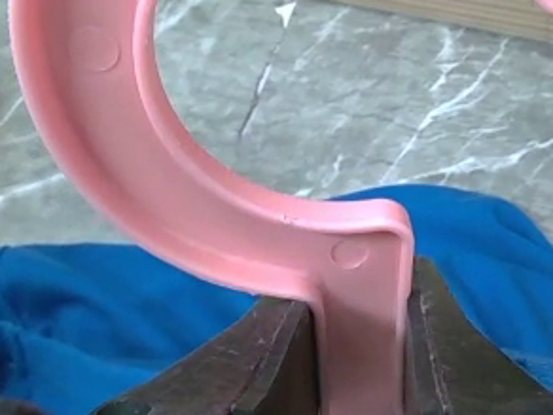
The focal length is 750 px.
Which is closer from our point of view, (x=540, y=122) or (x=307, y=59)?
(x=540, y=122)

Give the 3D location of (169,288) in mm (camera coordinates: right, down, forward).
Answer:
(-47, 36, 346)

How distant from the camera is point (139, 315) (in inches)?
12.88

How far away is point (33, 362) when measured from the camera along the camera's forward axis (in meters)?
0.301

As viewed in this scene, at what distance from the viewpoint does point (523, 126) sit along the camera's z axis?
1.212 feet

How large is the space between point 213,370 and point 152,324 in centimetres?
24.1

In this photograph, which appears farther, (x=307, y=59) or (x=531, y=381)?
(x=307, y=59)

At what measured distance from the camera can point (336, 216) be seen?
0.109 m

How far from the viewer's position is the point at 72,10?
9.0 centimetres

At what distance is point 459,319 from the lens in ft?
0.345

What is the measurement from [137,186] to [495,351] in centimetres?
5.2

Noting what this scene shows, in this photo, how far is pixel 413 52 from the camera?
0.396m

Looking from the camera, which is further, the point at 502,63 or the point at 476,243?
the point at 502,63

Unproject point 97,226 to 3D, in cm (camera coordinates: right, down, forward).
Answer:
(-8.8, 0.9, 39.0)

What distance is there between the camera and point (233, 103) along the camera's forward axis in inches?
15.87

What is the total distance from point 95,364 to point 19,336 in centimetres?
3.2

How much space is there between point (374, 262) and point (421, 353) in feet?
0.062

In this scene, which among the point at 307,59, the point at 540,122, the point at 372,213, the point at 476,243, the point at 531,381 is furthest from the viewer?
the point at 307,59

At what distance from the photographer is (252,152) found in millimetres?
390

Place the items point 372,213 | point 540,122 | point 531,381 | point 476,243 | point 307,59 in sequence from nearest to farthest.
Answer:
point 531,381
point 372,213
point 476,243
point 540,122
point 307,59

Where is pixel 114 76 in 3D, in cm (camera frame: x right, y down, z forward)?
(-1.9, -1.6, 9.4)

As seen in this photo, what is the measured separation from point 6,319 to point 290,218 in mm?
267

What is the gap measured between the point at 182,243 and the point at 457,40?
319 millimetres
